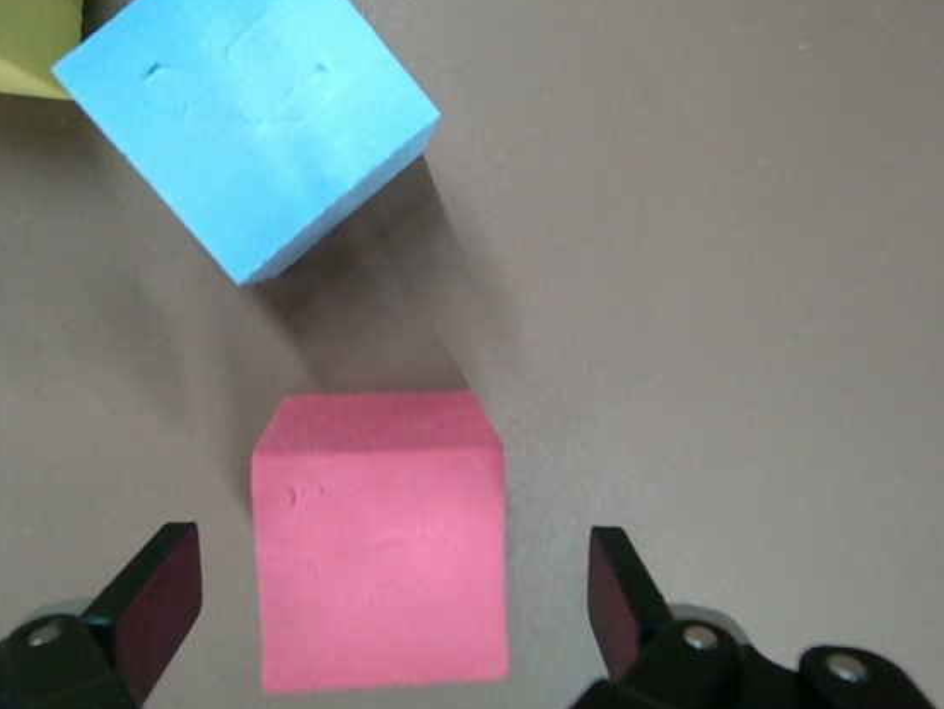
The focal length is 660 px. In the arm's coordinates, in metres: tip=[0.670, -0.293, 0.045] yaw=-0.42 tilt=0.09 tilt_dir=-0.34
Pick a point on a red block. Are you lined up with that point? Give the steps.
Red block: pixel (379, 544)
Spot straight below the gripper: (394, 563)
Error right in the picture ≈ -0.004 m
Error up in the picture ≈ 0.008 m
Picture right, in the arm's axes = (cos(yaw), sin(yaw)) = (cos(-0.42), sin(-0.42)) = (0.913, -0.408)
Picture up, in the arm's axes = (-sin(yaw), cos(yaw)) = (0.408, 0.913)
Move = error right · picture right + error up · picture up = -0.004 · (0.913, -0.408) + 0.008 · (0.408, 0.913) = (0.000, 0.009) m
Target = tip + move = (0.670, -0.293) + (0.000, 0.009) = (0.670, -0.284) m
Distance to move = √(0.000² + 0.009²) = 0.009 m
Lined up (within 0.02 m)? 0.009 < 0.02, so yes
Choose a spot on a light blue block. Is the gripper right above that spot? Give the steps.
Light blue block: pixel (246, 84)
Spot straight below the gripper: (394, 563)
Error right in the picture ≈ -0.029 m
Error up in the picture ≈ 0.114 m
Picture right, in the arm's axes = (cos(yaw), sin(yaw)) = (cos(-0.42), sin(-0.42)) = (0.913, -0.408)
Picture up, in the arm's axes = (-sin(yaw), cos(yaw)) = (0.408, 0.913)
Move = error right · picture right + error up · picture up = -0.029 · (0.913, -0.408) + 0.114 · (0.408, 0.913) = (0.020, 0.116) m
Target = tip + move = (0.670, -0.293) + (0.020, 0.116) = (0.690, -0.177) m
Distance to move = √(0.020² + 0.116²) = 0.118 m
Lined up (within 0.02 m)? 0.118 ≥ 0.02, so no
